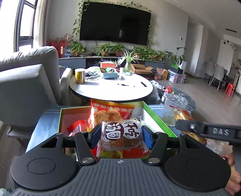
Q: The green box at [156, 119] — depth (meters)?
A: 0.314m.
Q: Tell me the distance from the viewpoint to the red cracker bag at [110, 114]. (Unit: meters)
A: Maybe 0.219m.
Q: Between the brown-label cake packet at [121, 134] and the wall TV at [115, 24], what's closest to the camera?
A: It's the brown-label cake packet.
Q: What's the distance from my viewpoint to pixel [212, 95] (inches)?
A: The camera is 94.6in from pixel [212, 95].
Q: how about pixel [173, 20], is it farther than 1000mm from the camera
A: Yes.
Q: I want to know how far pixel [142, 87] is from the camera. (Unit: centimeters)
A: Roughly 92.5cm from the viewpoint.
